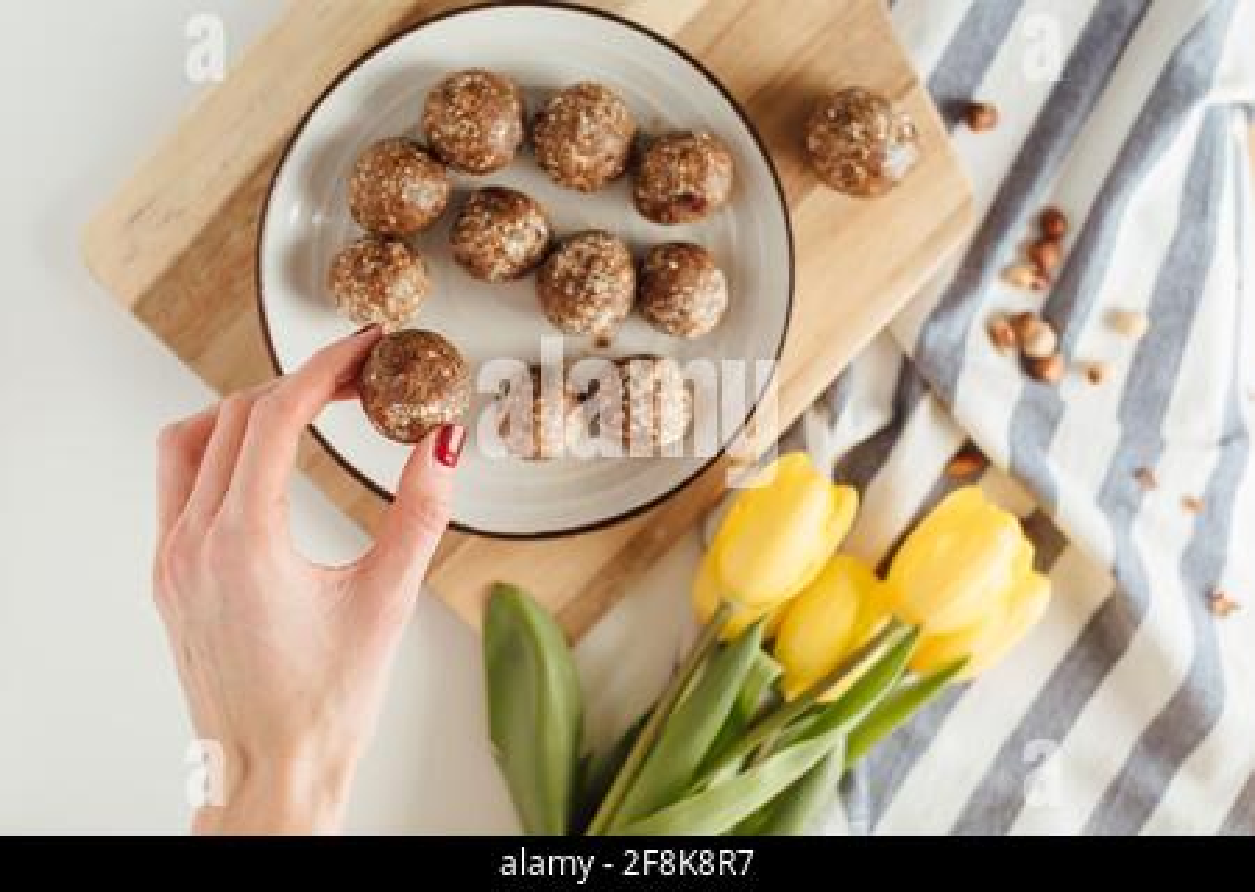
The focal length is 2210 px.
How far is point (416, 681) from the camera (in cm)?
81.0
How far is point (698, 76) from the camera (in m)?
0.748
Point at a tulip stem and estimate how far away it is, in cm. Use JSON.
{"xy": [659, 720], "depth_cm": 76.7}
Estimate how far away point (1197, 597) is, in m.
0.809
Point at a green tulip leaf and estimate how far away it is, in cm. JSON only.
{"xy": [534, 709], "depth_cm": 78.4}
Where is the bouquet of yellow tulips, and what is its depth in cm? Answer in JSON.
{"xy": [765, 664], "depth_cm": 76.0}
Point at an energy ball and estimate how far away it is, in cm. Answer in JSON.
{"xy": [860, 143], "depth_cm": 73.8}
